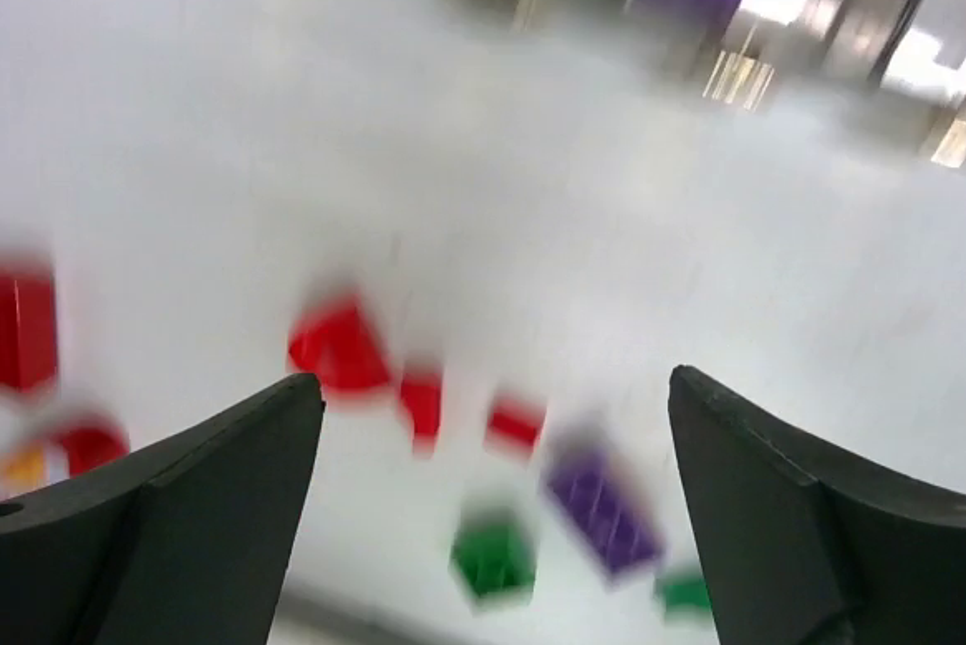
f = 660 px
Operator: Is the gap between the gripper fingertips and the purple studded brick @ [582, 484] larger than 73 millimetres, measured in a straight line?
(A) No
(B) Yes
Robot: (B)
Operator: Relative to the purple studded brick @ [582, 484], how far left/right, up/down and forward/back is the green brick @ [492, 559], using the camera's directions?
(A) left 41 millimetres / down 43 millimetres / forward 23 millimetres
(B) right 41 millimetres / down 43 millimetres / forward 23 millimetres
(C) right 41 millimetres / up 43 millimetres / forward 23 millimetres
(D) left 41 millimetres / up 43 millimetres / forward 23 millimetres
Robot: (A)
